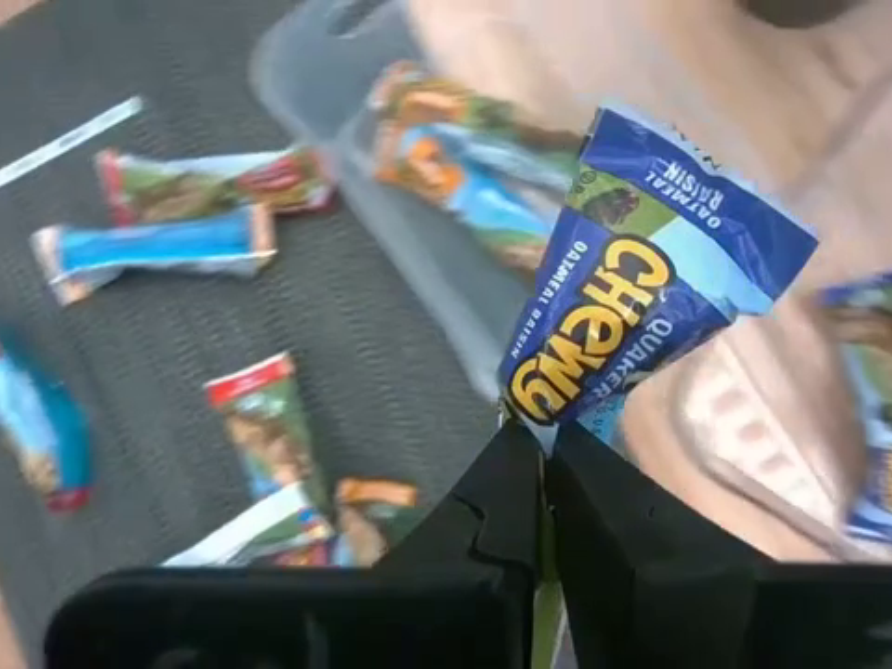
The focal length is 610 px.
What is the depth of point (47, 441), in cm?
31.1
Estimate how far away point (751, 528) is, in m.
0.30
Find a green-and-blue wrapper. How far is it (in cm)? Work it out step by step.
Pixel: (675, 251)
Opposite edges: (609, 398), (714, 162)
Apparent span = √((714 - 609)² + (398 - 162)²) = 258 px
Real span ≈ 3.8 cm
Depth = focal length · real span / apparent span = 610 · 3.8 / 258 = 9.0 cm
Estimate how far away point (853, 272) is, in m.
0.30
